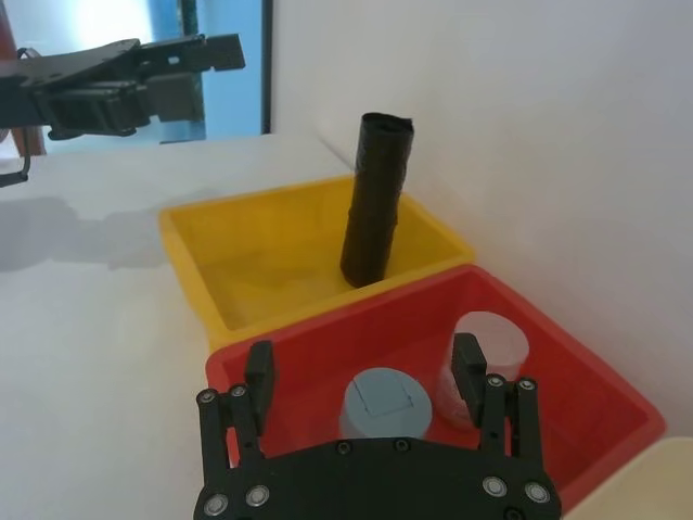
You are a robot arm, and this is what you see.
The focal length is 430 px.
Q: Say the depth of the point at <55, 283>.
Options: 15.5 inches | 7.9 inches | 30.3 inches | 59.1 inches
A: 15.5 inches
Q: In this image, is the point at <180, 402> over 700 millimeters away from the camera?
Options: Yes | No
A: No
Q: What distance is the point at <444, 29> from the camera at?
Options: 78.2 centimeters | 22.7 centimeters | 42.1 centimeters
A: 42.1 centimeters
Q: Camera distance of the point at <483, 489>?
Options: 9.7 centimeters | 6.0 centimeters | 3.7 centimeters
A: 9.7 centimeters
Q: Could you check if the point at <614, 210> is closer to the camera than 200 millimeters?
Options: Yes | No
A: No
